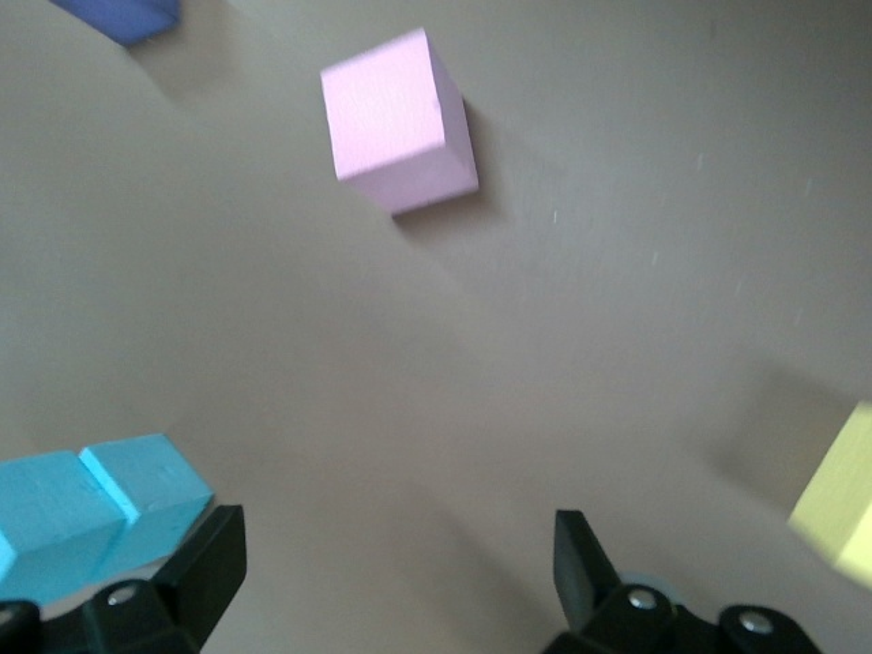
Input: Give me the side offset to the resting block at (391, 98), measured from the fingertips.
Output: Close to 0.5 inches to the left.
Input: I'm the arm. In my wrist camera, how far is the resting block at (391, 98) above or below where I'm pointing?
Output: 6.4 inches up in the wrist view.
Input: Report the depth value at the resting block at (391, 98).
Output: The camera is 10.4 inches from the resting block at (391, 98).
